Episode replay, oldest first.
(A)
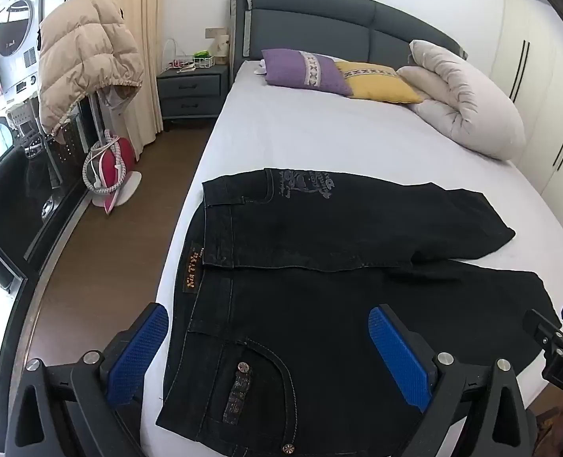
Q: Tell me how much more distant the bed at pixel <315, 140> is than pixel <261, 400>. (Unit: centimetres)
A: 44.1 cm
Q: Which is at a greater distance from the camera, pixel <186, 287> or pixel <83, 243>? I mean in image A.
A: pixel <83, 243>
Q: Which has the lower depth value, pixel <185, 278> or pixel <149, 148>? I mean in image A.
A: pixel <185, 278>
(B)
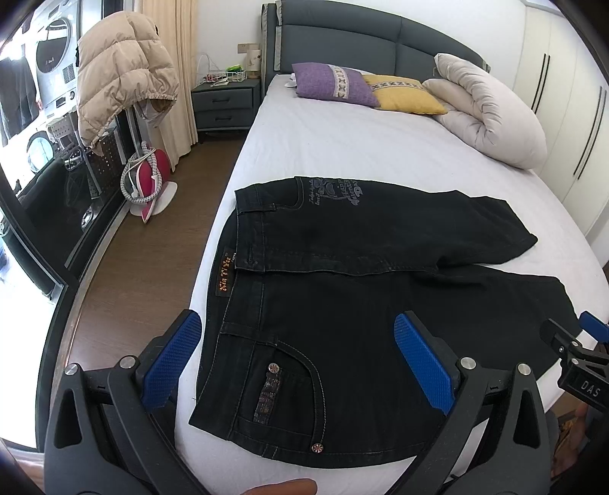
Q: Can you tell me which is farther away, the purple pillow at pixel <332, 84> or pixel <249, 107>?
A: pixel <249, 107>
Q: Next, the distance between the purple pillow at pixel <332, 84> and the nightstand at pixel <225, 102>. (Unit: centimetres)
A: 94.4 cm
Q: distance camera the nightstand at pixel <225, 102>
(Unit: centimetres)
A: 149.2 cm
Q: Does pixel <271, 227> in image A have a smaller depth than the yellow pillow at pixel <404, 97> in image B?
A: yes
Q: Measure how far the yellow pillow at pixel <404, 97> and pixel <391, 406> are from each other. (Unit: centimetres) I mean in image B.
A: 137.6 cm
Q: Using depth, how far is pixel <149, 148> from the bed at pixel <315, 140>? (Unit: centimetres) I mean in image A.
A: 160.9 cm
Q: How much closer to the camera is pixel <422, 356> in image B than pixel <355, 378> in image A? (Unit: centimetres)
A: 13.2 cm
